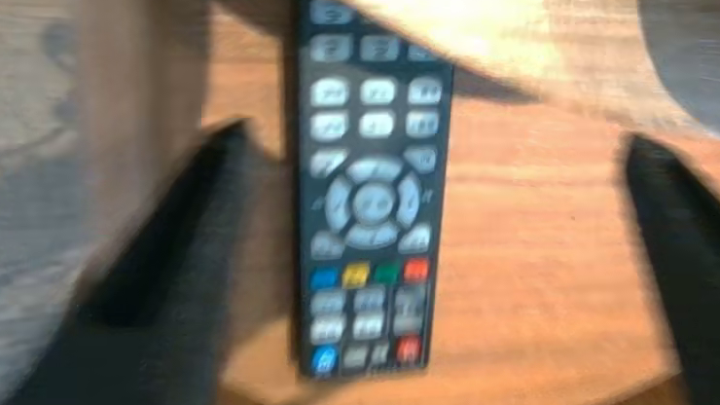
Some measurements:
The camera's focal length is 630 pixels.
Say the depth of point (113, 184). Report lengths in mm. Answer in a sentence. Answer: That's 136 mm.
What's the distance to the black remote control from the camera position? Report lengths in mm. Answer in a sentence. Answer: I'd estimate 202 mm.
